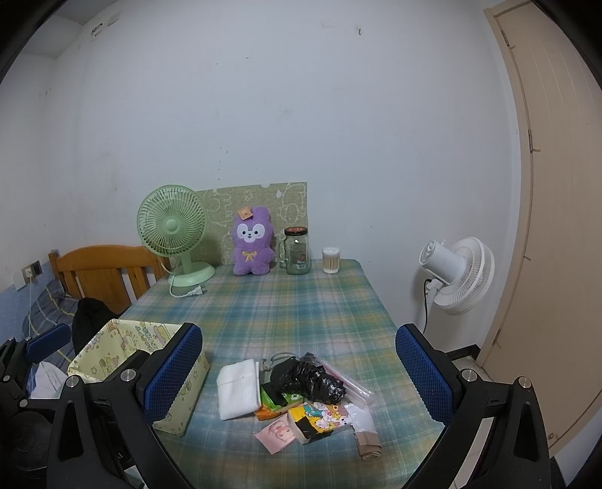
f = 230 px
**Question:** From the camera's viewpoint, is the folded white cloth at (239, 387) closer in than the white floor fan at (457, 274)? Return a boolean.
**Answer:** True

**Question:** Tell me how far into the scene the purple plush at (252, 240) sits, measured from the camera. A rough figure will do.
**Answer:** About 719 millimeters

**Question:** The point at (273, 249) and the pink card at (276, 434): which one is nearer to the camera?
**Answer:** The pink card at (276, 434)

